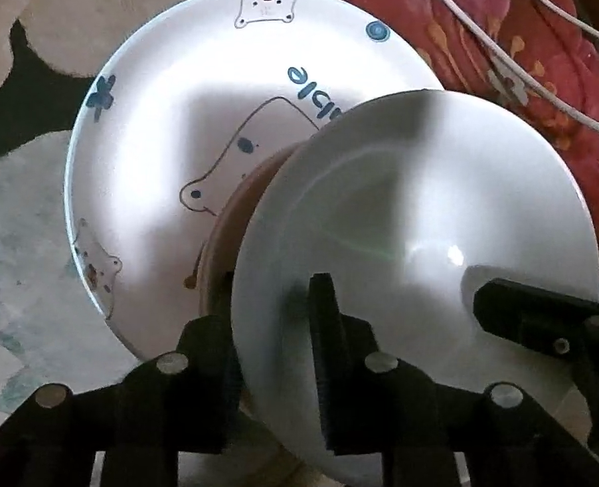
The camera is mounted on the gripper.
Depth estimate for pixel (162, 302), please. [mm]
~157 mm.

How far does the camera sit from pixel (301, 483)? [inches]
~7.9 in.

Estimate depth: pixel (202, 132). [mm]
~172 mm.

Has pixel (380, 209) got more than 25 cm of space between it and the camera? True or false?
False.

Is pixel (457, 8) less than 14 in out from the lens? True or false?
True.

